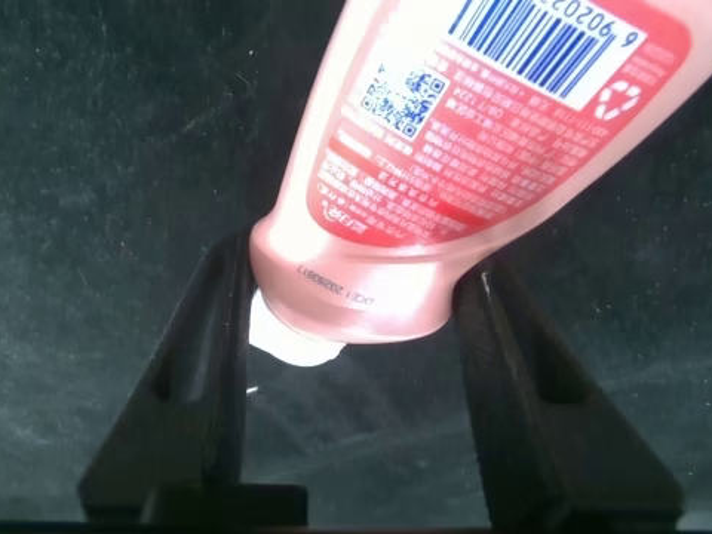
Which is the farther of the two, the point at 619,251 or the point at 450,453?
the point at 450,453

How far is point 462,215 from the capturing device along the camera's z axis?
0.316 feet

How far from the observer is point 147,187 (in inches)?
4.55

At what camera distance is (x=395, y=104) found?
8.4 cm

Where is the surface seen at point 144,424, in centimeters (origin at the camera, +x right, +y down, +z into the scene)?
(-3.6, 2.7, 7.8)

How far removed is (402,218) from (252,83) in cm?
4.1

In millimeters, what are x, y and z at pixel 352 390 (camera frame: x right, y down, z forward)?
(-2, 46, 179)

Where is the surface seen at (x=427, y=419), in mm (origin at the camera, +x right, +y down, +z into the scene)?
(28, 60, 192)

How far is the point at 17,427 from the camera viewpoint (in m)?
0.219

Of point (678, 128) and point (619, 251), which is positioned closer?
point (678, 128)

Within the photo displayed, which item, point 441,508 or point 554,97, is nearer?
point 554,97

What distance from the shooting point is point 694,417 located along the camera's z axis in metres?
0.174

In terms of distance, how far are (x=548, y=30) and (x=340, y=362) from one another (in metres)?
0.120

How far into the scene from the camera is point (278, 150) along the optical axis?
0.108 m

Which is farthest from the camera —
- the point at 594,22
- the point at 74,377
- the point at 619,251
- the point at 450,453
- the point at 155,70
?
the point at 450,453

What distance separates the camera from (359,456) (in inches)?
8.59

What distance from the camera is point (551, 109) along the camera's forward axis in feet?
0.270

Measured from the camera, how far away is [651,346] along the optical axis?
0.148 metres

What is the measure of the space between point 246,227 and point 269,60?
4.4cm

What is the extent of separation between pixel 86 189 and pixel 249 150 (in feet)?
0.150

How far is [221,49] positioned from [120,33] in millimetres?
20

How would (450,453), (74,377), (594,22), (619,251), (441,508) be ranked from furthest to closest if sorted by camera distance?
(441,508) > (450,453) > (74,377) > (619,251) > (594,22)

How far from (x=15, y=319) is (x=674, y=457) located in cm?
25.1
